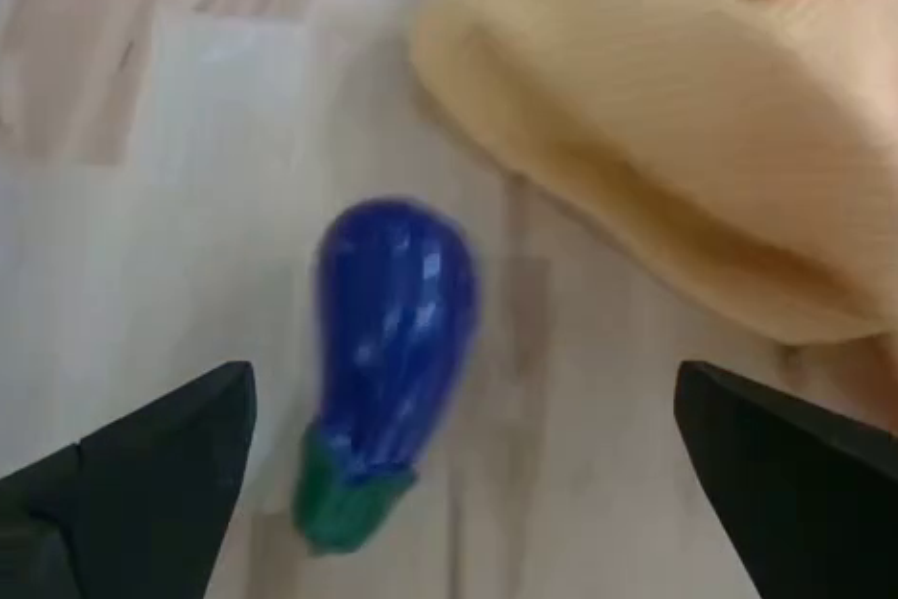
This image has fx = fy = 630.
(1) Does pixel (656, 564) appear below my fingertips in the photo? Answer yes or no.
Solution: Yes
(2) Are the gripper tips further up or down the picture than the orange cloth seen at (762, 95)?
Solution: Down
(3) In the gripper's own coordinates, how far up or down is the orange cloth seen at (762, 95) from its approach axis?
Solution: 0.048 m up
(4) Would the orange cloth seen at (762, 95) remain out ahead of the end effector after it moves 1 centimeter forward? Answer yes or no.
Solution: Yes
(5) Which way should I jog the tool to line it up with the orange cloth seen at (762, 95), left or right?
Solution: Right
